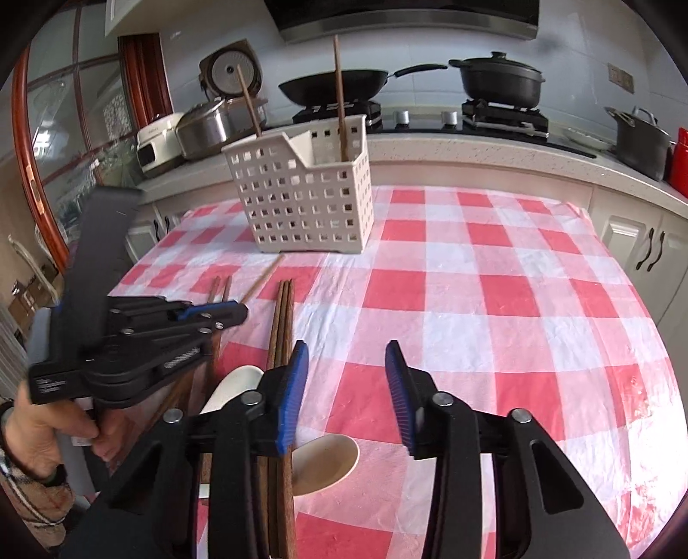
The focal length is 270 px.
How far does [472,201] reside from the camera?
383 millimetres

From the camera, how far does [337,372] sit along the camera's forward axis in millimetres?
189

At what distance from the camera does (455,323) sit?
206 mm

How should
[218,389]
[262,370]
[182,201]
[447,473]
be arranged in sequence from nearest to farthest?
[447,473]
[218,389]
[262,370]
[182,201]

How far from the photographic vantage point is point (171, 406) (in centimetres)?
17.3

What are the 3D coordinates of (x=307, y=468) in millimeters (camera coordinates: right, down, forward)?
(-22, 106, 126)

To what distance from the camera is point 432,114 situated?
29.35 inches

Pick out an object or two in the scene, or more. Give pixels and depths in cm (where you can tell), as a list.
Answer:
- wok (336, 86)
- black pot (499, 82): 40.2 cm
- pale spoon (327, 456): 12.8 cm

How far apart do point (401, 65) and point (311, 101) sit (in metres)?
0.44

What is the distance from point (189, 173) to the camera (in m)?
0.53

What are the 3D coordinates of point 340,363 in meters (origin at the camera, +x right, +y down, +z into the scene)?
(-0.004, 0.060, 0.195)

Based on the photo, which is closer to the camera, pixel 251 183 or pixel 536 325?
pixel 536 325

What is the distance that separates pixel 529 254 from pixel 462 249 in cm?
8.6

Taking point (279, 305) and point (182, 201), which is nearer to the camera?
point (279, 305)

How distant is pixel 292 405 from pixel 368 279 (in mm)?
192

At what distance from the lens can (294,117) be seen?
593mm

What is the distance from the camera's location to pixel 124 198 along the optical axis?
8.6 centimetres
